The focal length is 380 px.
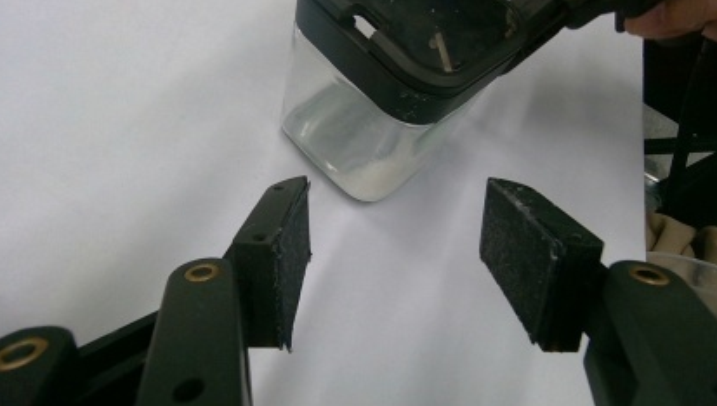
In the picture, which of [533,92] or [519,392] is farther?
[533,92]

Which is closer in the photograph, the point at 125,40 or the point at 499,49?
the point at 499,49

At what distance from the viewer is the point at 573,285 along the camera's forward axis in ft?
0.24

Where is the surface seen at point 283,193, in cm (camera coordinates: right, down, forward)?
(-1.9, -0.2, 9.7)

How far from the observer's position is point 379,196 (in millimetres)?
191

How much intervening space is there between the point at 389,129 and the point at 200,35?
0.448 feet

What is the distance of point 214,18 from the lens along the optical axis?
0.727 feet

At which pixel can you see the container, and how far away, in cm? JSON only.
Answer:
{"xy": [356, 139], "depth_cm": 16.5}

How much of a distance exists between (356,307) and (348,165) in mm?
66

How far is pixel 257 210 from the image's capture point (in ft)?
0.29

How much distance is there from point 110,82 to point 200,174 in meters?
0.07

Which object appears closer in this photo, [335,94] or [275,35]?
[335,94]

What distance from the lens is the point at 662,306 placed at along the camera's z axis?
0.203ft

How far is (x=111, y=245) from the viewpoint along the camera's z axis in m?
0.15

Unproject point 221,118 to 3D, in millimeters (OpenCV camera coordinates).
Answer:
(-70, -43, 193)

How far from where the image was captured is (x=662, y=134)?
1.25m

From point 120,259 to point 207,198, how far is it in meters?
0.04

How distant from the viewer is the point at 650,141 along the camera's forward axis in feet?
3.92
